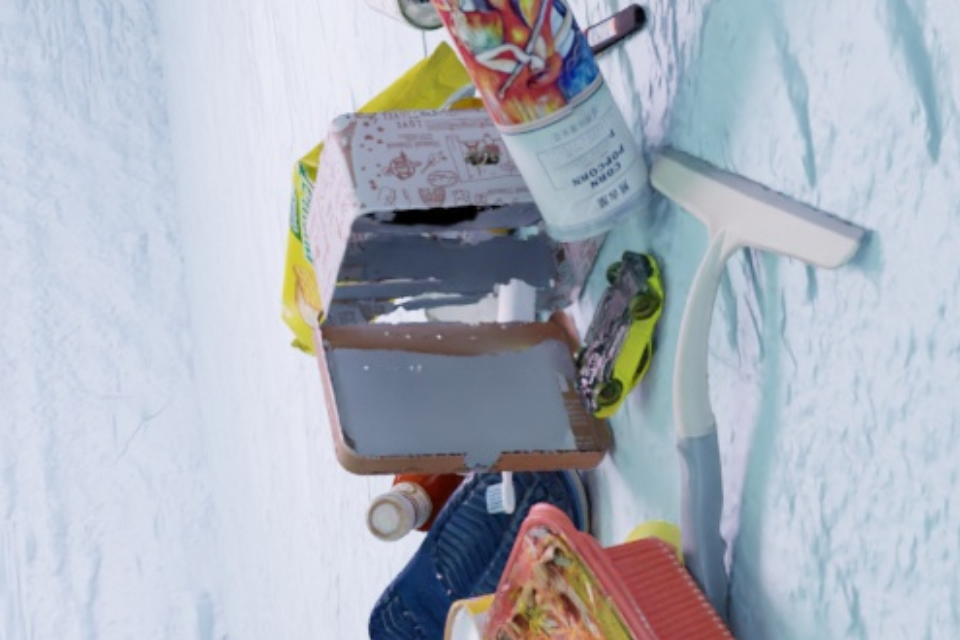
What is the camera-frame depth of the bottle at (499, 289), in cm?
131.8
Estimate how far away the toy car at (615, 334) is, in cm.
105.9
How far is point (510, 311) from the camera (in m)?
1.177
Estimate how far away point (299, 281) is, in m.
1.322
